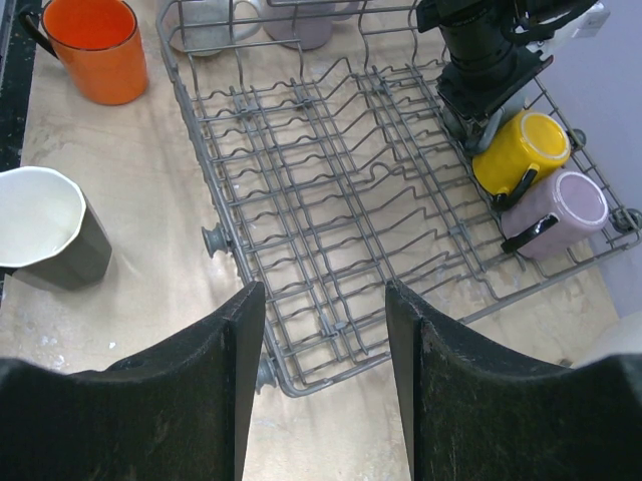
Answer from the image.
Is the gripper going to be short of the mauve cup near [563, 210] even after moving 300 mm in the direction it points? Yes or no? no
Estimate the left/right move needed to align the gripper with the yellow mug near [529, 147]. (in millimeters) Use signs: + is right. 238
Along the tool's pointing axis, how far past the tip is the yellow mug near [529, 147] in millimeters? 296
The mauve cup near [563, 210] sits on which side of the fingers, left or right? right
